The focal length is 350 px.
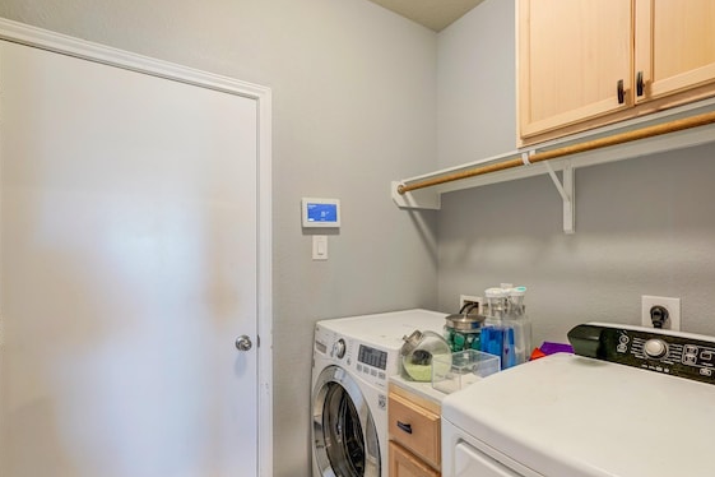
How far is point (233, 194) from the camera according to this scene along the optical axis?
1591mm

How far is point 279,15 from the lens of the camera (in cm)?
174

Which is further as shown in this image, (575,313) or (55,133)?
(575,313)

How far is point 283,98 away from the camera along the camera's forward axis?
1739mm

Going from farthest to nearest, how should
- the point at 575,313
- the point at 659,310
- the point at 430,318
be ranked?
the point at 430,318 > the point at 575,313 > the point at 659,310

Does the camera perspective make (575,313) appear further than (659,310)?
Yes

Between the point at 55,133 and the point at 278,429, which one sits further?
the point at 278,429

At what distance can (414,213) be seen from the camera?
2.16m

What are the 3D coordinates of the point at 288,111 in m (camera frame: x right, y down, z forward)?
(-0.33, -0.62, 1.75)

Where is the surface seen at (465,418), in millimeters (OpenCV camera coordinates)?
(258, 430, 827)

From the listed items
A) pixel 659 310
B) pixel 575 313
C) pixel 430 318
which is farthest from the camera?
pixel 430 318

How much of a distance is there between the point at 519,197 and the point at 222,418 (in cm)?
172

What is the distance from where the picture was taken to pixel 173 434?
143cm

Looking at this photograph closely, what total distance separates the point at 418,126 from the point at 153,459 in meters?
2.12

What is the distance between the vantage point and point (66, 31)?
1.30 metres

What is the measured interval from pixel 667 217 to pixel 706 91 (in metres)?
0.51

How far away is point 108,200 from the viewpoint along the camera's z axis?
1.34 meters

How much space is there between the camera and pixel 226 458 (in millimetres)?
1532

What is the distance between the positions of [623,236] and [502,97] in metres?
0.94

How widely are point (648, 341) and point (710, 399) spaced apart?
0.25 metres

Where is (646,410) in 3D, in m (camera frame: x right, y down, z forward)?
(0.66, 0.39, 0.78)

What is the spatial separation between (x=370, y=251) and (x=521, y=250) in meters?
0.78

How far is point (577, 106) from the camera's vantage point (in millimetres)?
1149
